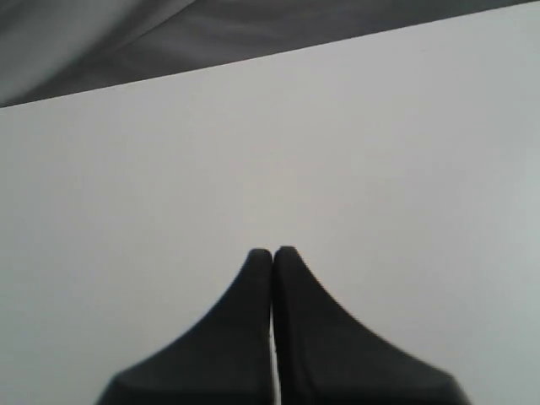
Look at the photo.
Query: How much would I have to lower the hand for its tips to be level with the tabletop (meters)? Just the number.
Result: 0.180
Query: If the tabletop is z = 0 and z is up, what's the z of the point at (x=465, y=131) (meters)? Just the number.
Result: 0.000
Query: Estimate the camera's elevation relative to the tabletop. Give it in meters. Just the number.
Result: 0.291
